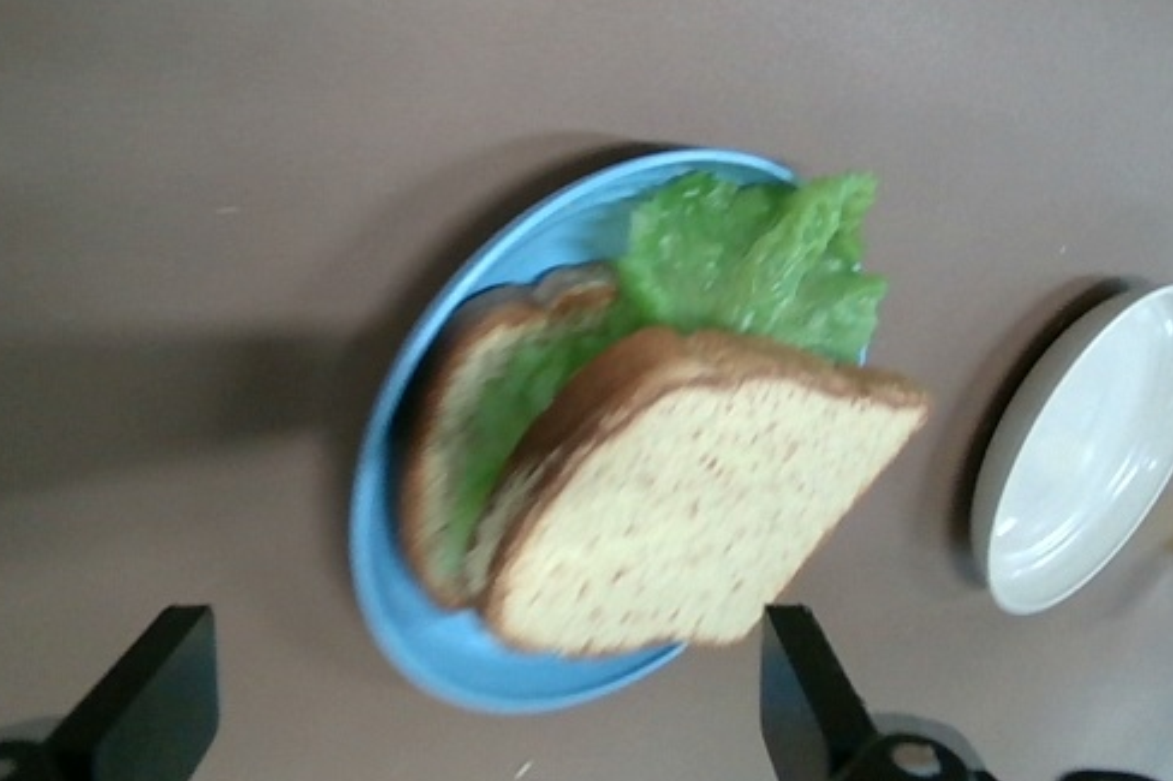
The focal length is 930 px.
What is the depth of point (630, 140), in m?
0.292
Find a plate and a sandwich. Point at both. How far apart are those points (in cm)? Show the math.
Plate: pixel (1085, 448), depth ≈ 54.5 cm
Sandwich: pixel (647, 428), depth ≈ 24.4 cm
Offset across the image ≈ 29.6 cm
Depth offset = 54.5 - 24.4 = 30.1 cm
Distance = sqrt(offset across the image^2 + depth offset^2) = sqrt(29.6^2 + 30.1^2) = 42.2 cm
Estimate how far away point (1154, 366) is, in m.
0.544
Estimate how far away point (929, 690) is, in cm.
55.7
